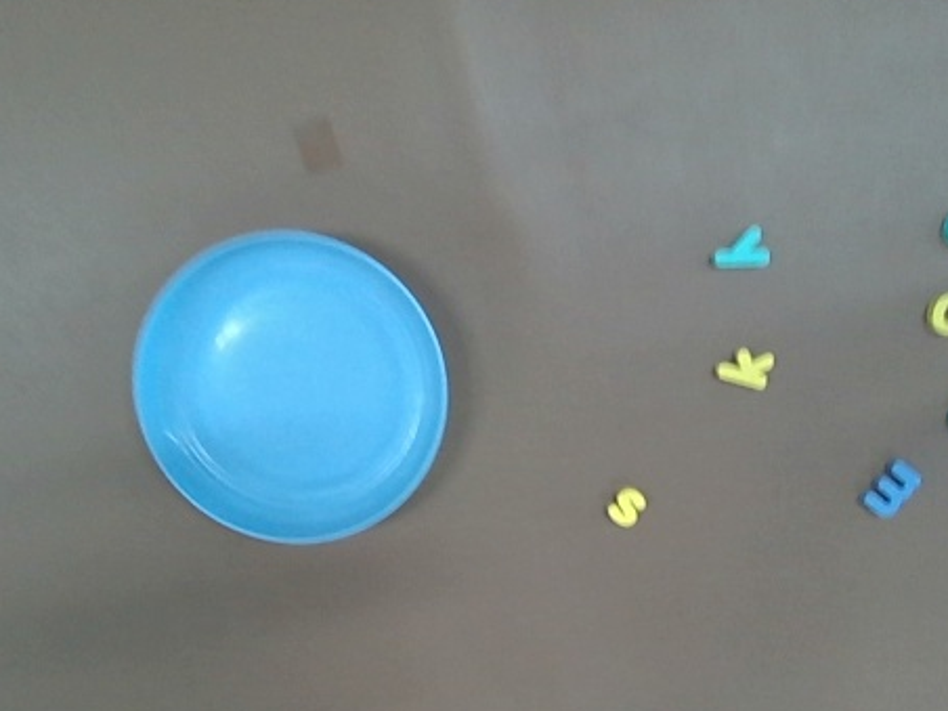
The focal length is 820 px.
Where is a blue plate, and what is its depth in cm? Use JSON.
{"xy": [288, 363], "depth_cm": 52.7}
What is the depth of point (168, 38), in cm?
48.7
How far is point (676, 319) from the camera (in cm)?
52.7
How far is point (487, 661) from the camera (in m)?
0.580
